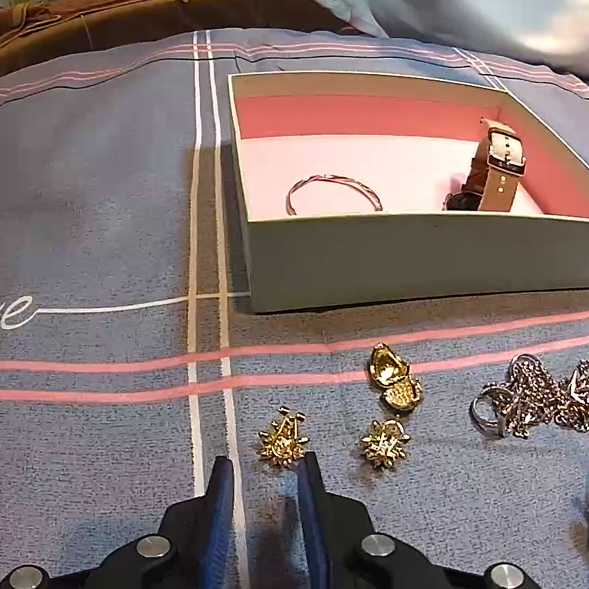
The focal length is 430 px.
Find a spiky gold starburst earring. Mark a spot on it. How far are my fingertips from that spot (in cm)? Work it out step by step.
Where the fingertips would meet: pixel (266, 467), depth ≈ 13.1 cm
Spiky gold starburst earring: pixel (282, 441), depth ≈ 14.7 cm
Ahead = object depth − fingertip depth = 14.7 − 13.1 = 1.6 cm
Right of the fingertips ≈ 0.5 cm
Down from the fingertips ≈ -0.5 cm
Total distance = √(ahead² + right² + down²) = √(1.6² + 0.5² + (-0.5)²) = 1.7 cm
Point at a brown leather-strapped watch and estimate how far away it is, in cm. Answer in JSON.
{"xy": [491, 167], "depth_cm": 16.5}
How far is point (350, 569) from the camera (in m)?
0.074
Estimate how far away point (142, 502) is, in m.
0.135
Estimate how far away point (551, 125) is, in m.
0.303
